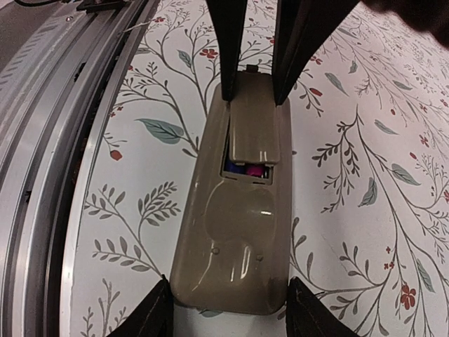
(1) which way to nudge the arm for the floral cloth at pixel x=370, y=110, left or right
Solution: right
(2) How far away along the pointing direction is the floral cloth at pixel x=370, y=110 from the gripper fingertips? Round it.
Solution: around 12 centimeters
(3) Which one, up or down in the camera frame, makes the tool point straight at the floral cloth at pixel x=370, y=110?
Solution: up
